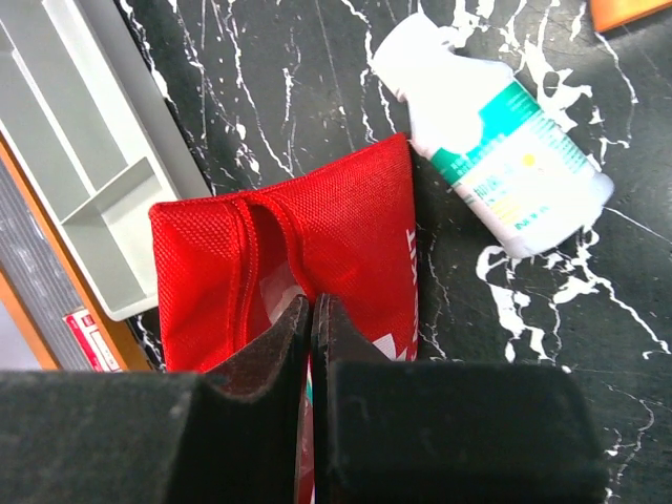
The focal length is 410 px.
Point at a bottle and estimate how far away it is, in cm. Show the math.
Position in the image: (519, 172)
Edges: (392, 30), (573, 232)
Apparent size = √((573 - 392)² + (232 - 30)²) = 271 px
Physical size ≈ 10.0 cm
Distance from the camera = focal length · physical size / apparent size = 410 · 10.0 / 271 = 15.1 cm
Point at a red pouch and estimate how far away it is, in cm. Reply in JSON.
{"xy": [332, 230], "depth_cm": 14.2}
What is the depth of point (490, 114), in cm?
14.4
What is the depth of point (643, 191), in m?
0.166
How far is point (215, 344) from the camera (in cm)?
14.4
